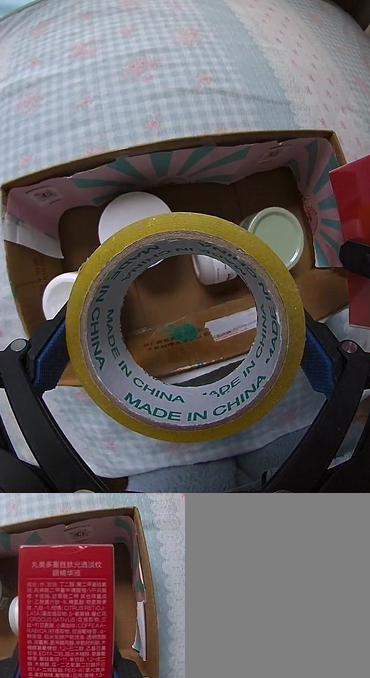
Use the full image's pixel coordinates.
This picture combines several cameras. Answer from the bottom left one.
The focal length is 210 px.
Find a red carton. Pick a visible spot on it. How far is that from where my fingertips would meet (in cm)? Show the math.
Where the fingertips would meet: pixel (66, 648), depth ≈ 12.9 cm
Red carton: pixel (65, 646), depth ≈ 8.9 cm
Ahead = object depth - fingertip depth = 8.9 - 12.9 = -4.0 cm
Right of the fingertips ≈ -0.1 cm
Down from the fingertips ≈ -1.2 cm
Distance = √(ahead² + right² + down²) = √((-4.0)² + (-0.1)² + (-1.2)²) = 4.2 cm
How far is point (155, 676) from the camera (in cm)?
16.5
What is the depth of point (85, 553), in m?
0.091
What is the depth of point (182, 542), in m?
0.246
